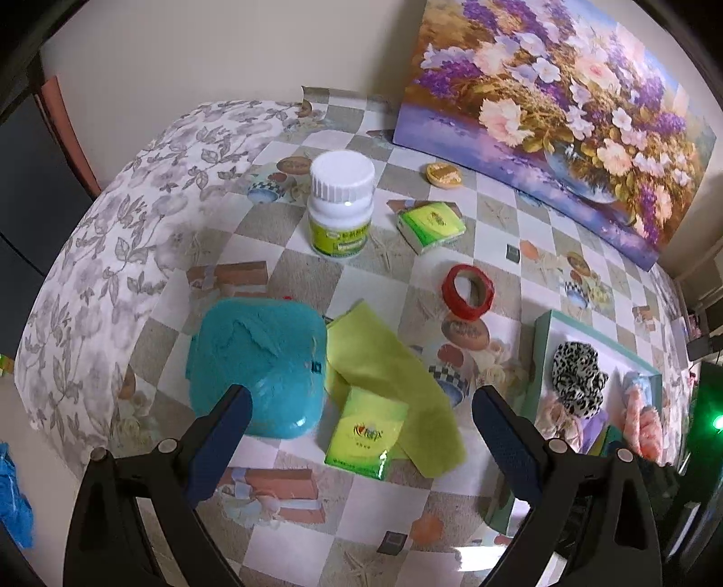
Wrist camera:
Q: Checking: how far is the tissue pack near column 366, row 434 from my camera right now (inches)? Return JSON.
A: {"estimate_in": 7.3}
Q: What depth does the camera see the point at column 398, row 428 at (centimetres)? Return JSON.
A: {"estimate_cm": 18.9}
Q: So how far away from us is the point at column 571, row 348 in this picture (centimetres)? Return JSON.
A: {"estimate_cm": 23.3}
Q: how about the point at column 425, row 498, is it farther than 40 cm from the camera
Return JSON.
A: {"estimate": false}
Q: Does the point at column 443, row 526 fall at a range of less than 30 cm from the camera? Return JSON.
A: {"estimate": true}
